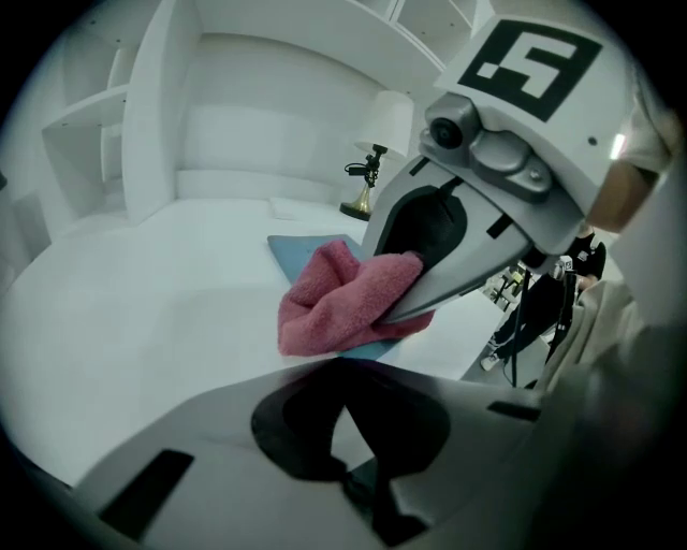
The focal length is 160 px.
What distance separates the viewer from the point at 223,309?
0.378 ft

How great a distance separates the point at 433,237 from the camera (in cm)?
11.7

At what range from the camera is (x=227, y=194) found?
15.36 inches

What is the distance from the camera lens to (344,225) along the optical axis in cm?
39.6

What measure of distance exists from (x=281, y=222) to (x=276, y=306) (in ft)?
0.764

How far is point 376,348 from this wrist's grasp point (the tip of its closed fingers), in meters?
0.023

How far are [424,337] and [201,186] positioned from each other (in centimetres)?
61.4

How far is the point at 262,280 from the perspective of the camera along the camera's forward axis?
15.7 centimetres

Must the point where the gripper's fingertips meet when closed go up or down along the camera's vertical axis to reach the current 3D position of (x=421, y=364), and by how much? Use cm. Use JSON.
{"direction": "down", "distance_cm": 2.2}

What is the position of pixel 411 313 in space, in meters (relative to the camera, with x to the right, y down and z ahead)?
(0.048, 0.025, 0.106)

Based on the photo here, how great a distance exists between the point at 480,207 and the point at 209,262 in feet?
0.827

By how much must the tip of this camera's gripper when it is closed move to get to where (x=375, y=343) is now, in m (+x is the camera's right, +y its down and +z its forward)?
(0.019, 0.001, 0.015)

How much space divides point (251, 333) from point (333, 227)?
0.303 metres

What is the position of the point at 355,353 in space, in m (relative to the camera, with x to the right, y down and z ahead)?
(0.010, 0.057, 0.113)

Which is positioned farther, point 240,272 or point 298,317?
point 240,272

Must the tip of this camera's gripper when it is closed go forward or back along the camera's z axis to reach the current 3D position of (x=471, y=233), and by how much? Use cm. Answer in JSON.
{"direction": "back", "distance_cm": 2.7}

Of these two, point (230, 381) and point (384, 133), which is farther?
point (384, 133)

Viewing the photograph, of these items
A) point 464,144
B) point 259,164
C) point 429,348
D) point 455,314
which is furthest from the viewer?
point 259,164

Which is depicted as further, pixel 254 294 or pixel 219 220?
pixel 219 220

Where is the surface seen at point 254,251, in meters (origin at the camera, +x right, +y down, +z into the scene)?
(-0.115, -0.033, 0.198)

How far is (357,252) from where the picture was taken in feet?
0.864

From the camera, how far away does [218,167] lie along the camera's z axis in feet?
1.161

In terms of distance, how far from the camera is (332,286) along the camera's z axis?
0.362 feet

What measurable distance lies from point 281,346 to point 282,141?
573mm

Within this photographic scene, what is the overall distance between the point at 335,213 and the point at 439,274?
43.1 centimetres

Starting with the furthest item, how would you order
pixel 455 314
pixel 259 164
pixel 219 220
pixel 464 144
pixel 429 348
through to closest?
pixel 259 164 > pixel 219 220 > pixel 455 314 > pixel 429 348 > pixel 464 144

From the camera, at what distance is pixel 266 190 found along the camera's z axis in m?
0.445
